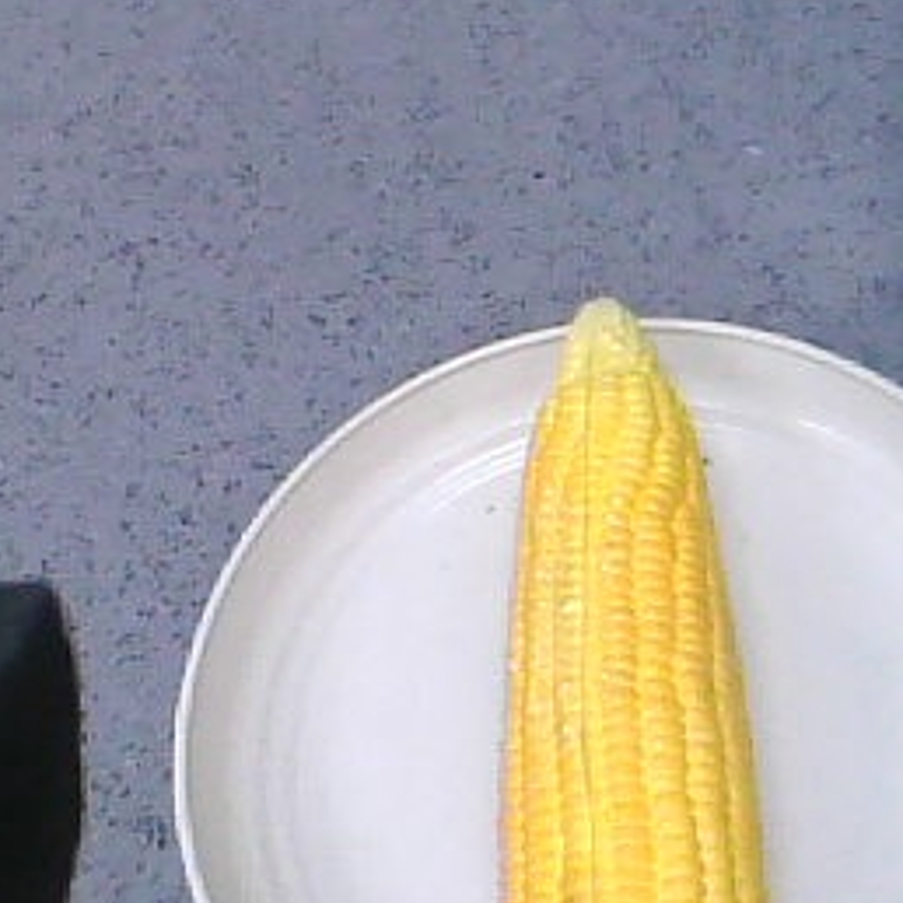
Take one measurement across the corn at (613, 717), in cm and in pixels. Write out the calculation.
Actual span ≈ 4.8 cm
Opposite edges: (509, 726), (743, 708)
Span in pixels = √((743 - 509)² + (726 - 708)²) = 235 px
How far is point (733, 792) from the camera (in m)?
0.339
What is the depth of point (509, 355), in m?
0.437
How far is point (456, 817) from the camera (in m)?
0.379
